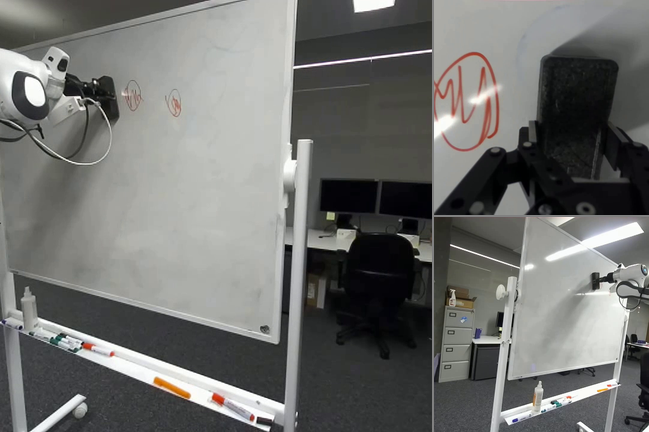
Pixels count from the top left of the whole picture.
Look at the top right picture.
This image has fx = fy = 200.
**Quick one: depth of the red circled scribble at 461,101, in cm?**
17.7 centimetres

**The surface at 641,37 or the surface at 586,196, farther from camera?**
The surface at 641,37

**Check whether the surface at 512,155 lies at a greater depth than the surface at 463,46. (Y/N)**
N

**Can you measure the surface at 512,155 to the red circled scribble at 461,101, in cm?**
8.4 centimetres

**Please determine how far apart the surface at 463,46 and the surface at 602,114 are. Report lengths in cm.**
12.1 centimetres

